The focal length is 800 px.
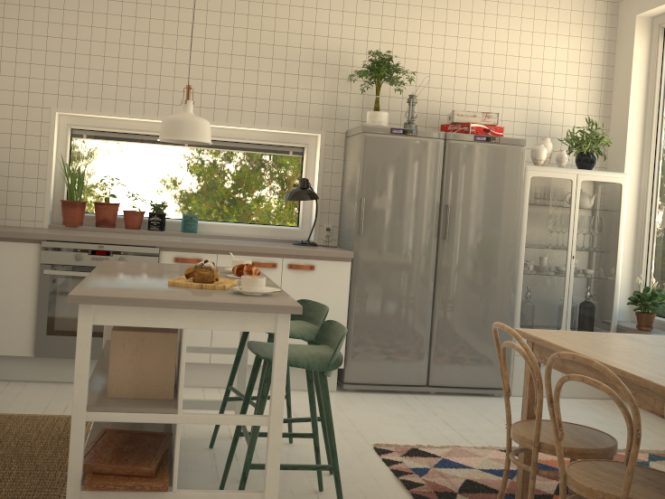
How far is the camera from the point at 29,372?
4.92 m

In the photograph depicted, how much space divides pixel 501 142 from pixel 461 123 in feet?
0.99

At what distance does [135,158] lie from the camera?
561cm

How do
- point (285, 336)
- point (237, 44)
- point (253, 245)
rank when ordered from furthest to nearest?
point (237, 44) → point (253, 245) → point (285, 336)

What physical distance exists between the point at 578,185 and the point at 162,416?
12.4ft

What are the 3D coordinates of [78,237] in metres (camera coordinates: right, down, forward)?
(-1.56, -0.07, 4.84)

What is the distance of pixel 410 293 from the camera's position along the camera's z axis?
5.35 metres

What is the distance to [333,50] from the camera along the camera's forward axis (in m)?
5.66

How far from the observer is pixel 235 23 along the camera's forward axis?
5512 millimetres

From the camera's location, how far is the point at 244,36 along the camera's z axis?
553 cm

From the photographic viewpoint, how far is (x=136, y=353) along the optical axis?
9.39ft

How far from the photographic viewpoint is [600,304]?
570cm

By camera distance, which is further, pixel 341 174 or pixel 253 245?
pixel 341 174

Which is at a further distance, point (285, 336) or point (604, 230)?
point (604, 230)

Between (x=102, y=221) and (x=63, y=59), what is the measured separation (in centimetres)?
113

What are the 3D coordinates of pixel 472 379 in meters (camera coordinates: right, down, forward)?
(0.94, 0.87, 5.48)

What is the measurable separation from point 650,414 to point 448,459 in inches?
80.6

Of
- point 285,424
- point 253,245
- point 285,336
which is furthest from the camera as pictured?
point 253,245

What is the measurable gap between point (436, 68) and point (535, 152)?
948 millimetres

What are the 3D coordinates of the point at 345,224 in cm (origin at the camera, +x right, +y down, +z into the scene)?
(9, -17, 554)

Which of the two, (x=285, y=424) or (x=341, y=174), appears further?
(x=341, y=174)

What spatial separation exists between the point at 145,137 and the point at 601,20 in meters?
3.50

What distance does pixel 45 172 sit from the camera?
533cm
